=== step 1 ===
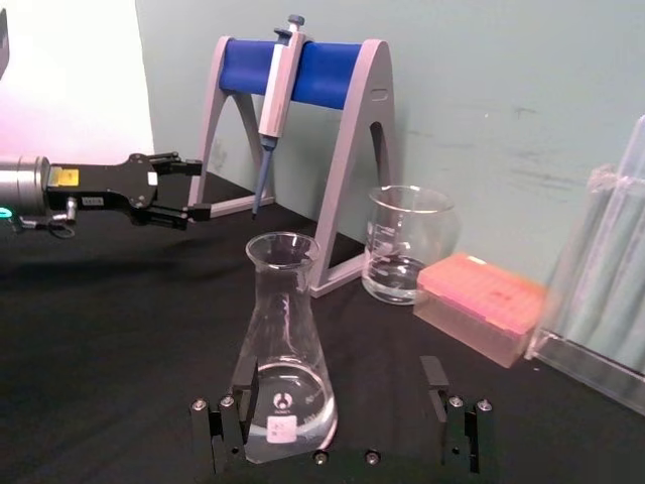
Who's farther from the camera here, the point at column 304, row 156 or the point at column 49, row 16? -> the point at column 49, row 16
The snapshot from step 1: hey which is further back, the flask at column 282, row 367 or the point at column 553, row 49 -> the point at column 553, row 49
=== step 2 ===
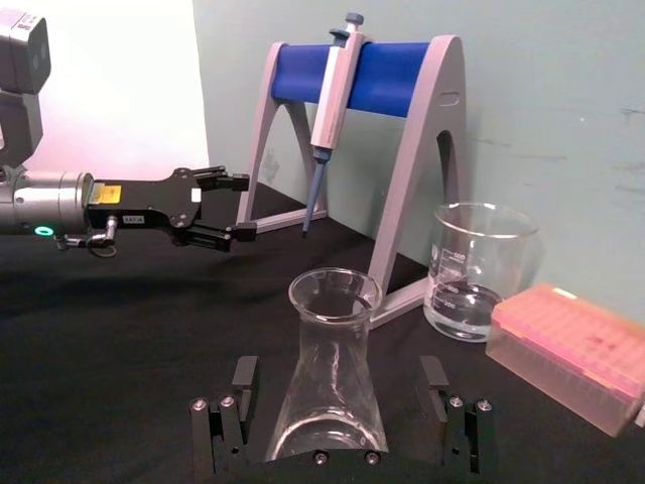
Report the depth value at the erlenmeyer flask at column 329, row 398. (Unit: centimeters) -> 19.3 centimetres
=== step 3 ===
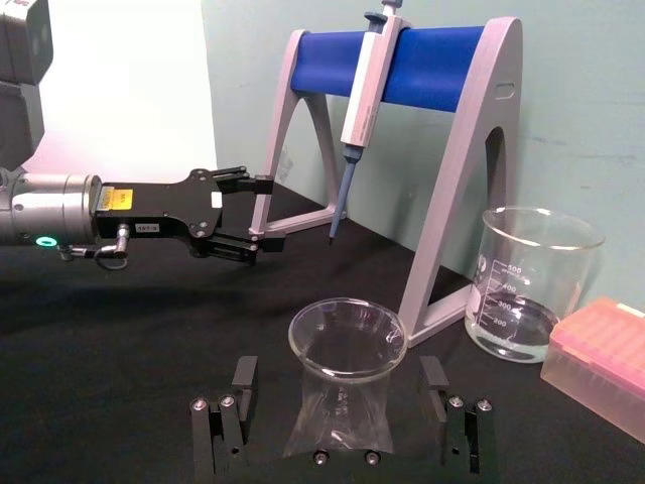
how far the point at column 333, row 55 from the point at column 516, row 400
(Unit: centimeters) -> 38.3 centimetres
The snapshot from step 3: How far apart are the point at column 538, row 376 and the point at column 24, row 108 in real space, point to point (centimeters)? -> 42.3 centimetres
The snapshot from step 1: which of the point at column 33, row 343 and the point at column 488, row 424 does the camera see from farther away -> the point at column 33, row 343
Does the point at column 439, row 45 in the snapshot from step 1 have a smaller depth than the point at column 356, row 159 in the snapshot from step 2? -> yes
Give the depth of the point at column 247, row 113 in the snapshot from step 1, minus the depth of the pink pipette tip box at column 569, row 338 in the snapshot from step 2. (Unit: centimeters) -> 31.3 centimetres
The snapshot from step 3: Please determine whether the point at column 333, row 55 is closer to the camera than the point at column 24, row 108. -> no
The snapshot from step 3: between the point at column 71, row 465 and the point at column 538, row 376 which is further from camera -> the point at column 538, row 376
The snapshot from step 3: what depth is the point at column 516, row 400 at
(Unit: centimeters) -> 30.9 centimetres
